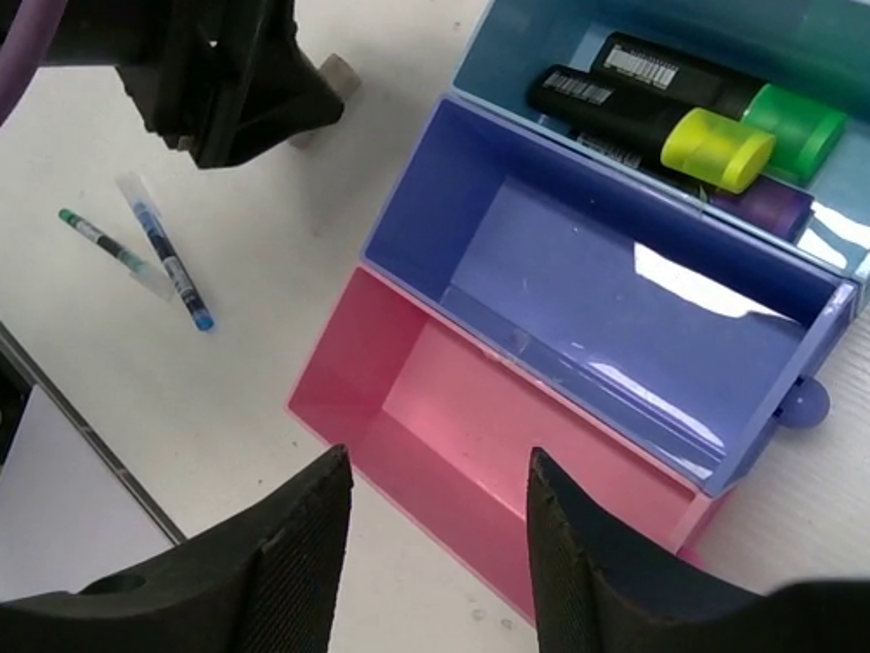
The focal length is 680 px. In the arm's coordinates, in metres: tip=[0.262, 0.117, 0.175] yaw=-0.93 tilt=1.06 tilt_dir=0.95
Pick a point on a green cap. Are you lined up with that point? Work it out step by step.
Green cap: pixel (806, 129)
Where the gripper would land if it went straight down: (634, 456)
Error right in the picture ≈ 0.072 m
Error up in the picture ≈ 0.120 m
Picture right, in the arm's axes = (cos(yaw), sin(yaw)) = (cos(-0.93), sin(-0.93)) = (0.598, -0.802)
Picture up, in the arm's axes = (-sin(yaw), cos(yaw)) = (0.802, 0.598)
Move = error right · picture right + error up · picture up = 0.072 · (0.598, -0.802) + 0.120 · (0.802, 0.598) = (0.139, 0.014) m
New position = tip + move = (0.262, 0.117) + (0.139, 0.014) = (0.401, 0.131) m
Length of the move = √(0.139² + 0.014²) = 0.140 m
Lined up (within 0.02 m)? 0.140 ≥ 0.02, so no
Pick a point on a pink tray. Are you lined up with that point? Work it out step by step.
Pink tray: pixel (441, 420)
Where the gripper would land if it went straight down: (634, 456)
Error right in the picture ≈ -0.097 m
Error up in the picture ≈ 0.017 m
Picture right, in the arm's axes = (cos(yaw), sin(yaw)) = (cos(-0.93), sin(-0.93)) = (0.598, -0.802)
Picture up, in the arm's axes = (-sin(yaw), cos(yaw)) = (0.802, 0.598)
Move = error right · picture right + error up · picture up = -0.097 · (0.598, -0.802) + 0.017 · (0.802, 0.598) = (-0.044, 0.088) m
New position = tip + move = (0.262, 0.117) + (-0.044, 0.088) = (0.218, 0.205) m
Length of the move = √((-0.044)² + 0.088²) = 0.098 m
Lined up (within 0.02 m)? 0.098 ≥ 0.02, so no
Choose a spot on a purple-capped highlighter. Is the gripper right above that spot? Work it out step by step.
Purple-capped highlighter: pixel (772, 203)
Where the gripper would land if it went straight down: (634, 456)
Error right in the picture ≈ 0.058 m
Error up in the picture ≈ 0.095 m
Picture right, in the arm's axes = (cos(yaw), sin(yaw)) = (cos(-0.93), sin(-0.93)) = (0.598, -0.802)
Picture up, in the arm's axes = (-sin(yaw), cos(yaw)) = (0.802, 0.598)
Move = error right · picture right + error up · picture up = 0.058 · (0.598, -0.802) + 0.095 · (0.802, 0.598) = (0.111, 0.010) m
New position = tip + move = (0.262, 0.117) + (0.111, 0.010) = (0.373, 0.127) m
Length of the move = √(0.111² + 0.010²) = 0.111 m
Lined up (within 0.02 m)? 0.111 ≥ 0.02, so no
